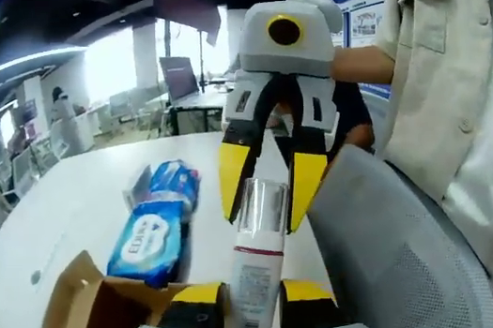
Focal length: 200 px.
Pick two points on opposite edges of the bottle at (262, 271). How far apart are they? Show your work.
Real span ≈ 2.7 cm
Opposite edges: (232, 269), (281, 273)
Span in the image = √((281 - 232)² + (273 - 269)²) = 49 px
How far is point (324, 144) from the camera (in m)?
0.118
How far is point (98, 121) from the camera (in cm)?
328.5
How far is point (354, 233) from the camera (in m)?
0.290
